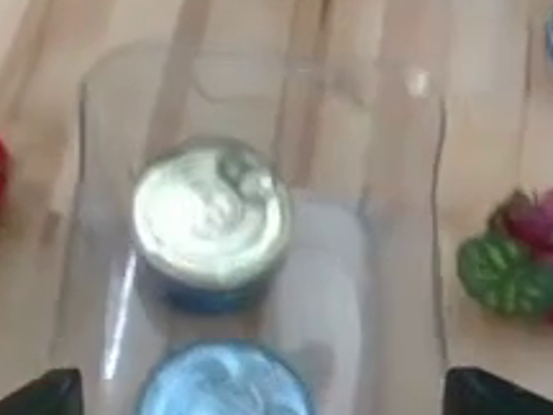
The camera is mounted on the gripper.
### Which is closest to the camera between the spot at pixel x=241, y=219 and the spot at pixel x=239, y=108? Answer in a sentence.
In this photo, of the spot at pixel x=241, y=219 and the spot at pixel x=239, y=108, the one closer to the camera is the spot at pixel x=241, y=219.

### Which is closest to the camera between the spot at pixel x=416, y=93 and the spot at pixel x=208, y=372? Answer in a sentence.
In this photo, of the spot at pixel x=416, y=93 and the spot at pixel x=208, y=372, the one closer to the camera is the spot at pixel x=208, y=372.

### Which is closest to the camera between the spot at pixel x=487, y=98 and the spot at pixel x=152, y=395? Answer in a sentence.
In this photo, of the spot at pixel x=487, y=98 and the spot at pixel x=152, y=395, the one closer to the camera is the spot at pixel x=152, y=395.

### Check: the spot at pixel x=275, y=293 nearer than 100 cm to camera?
Yes.

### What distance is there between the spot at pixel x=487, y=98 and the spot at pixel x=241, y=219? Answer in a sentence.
The estimated distance from the spot at pixel x=241, y=219 to the spot at pixel x=487, y=98 is 20.0 cm.

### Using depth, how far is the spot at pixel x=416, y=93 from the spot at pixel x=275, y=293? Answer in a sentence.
The spot at pixel x=275, y=293 lies at a distance from the spot at pixel x=416, y=93 of about 16.5 cm.

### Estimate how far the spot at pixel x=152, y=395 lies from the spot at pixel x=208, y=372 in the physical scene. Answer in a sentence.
The real-world distance between the spot at pixel x=208, y=372 and the spot at pixel x=152, y=395 is approximately 2.9 cm.

